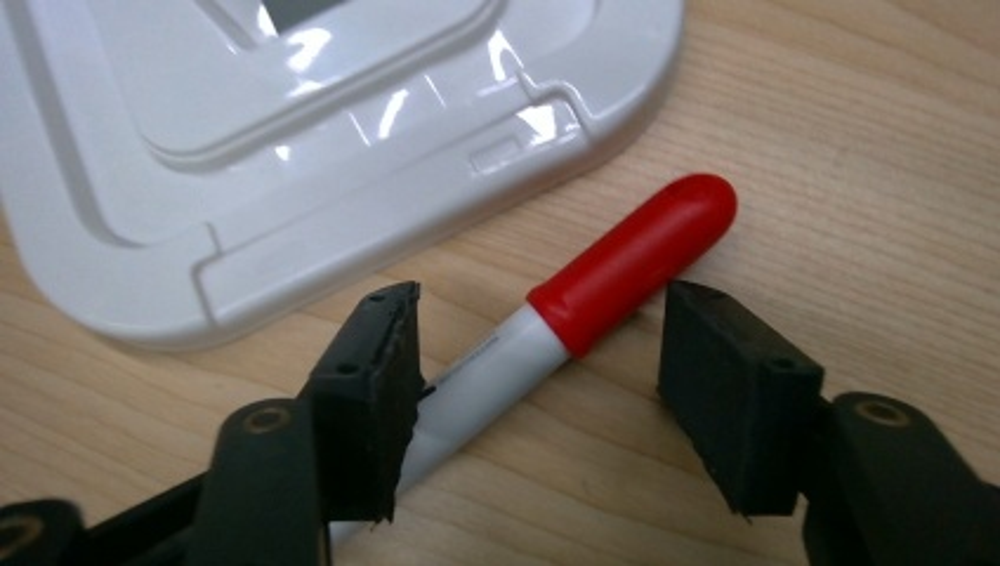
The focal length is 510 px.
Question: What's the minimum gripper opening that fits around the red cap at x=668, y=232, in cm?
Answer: around 1.6 centimeters

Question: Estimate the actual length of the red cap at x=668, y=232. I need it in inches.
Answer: around 1.9 inches

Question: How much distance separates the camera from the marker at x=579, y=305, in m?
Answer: around 0.101 meters

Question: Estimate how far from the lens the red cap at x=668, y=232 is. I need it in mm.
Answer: around 104 millimeters

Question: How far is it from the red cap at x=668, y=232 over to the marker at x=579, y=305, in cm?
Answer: around 2.4 centimeters

